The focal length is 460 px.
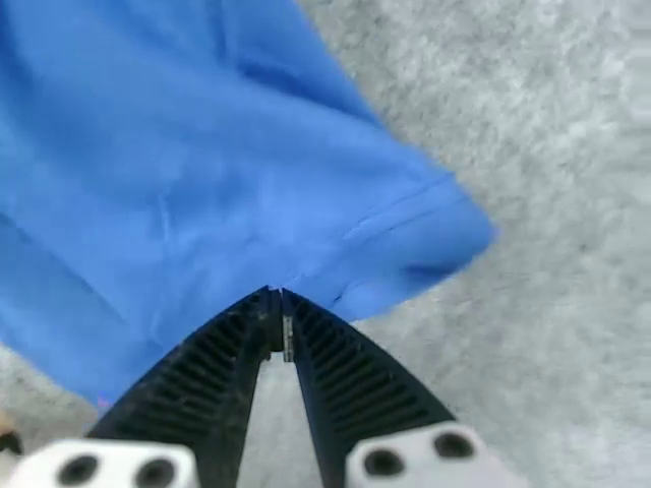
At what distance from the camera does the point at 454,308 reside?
0.17 metres

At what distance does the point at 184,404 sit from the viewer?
90 millimetres

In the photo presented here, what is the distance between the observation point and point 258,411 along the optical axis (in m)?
0.21

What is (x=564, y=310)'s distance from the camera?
6.38 inches

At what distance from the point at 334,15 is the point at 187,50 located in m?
0.04

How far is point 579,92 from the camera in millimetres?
127

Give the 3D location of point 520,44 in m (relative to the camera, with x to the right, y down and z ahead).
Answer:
(0.053, -0.051, 0.122)

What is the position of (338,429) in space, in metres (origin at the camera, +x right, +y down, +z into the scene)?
(0.003, 0.035, 0.084)

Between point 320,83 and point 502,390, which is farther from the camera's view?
point 502,390

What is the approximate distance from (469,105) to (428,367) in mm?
102

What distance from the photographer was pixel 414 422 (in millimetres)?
85

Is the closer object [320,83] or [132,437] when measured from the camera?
[132,437]

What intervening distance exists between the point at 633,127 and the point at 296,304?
0.11 metres

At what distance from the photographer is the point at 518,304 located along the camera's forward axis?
0.16m

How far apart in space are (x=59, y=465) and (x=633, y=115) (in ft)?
0.51

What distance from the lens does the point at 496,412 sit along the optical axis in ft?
0.63

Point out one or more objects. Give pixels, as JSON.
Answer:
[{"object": "shirt", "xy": [204, 173]}]

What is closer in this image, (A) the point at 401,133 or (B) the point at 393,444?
(B) the point at 393,444
